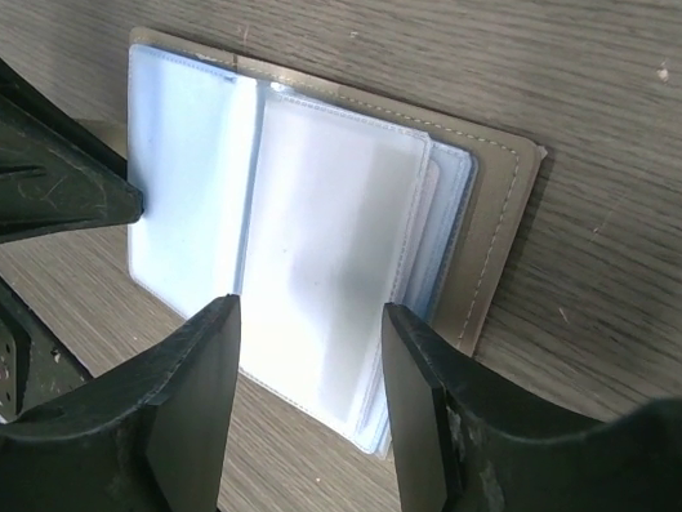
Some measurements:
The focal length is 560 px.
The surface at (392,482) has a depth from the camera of 17.8 centimeters.
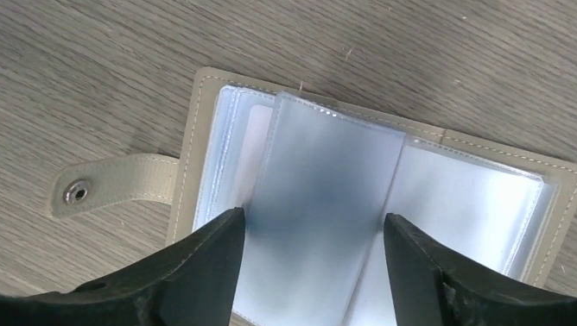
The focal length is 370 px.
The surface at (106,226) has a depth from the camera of 17.8 centimeters.
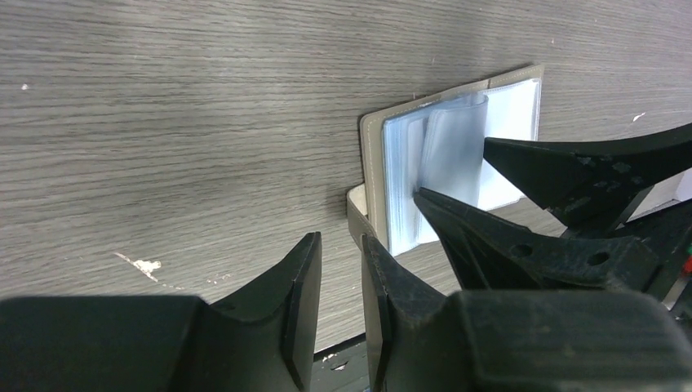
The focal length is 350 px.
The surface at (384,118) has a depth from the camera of 19.9 centimeters.
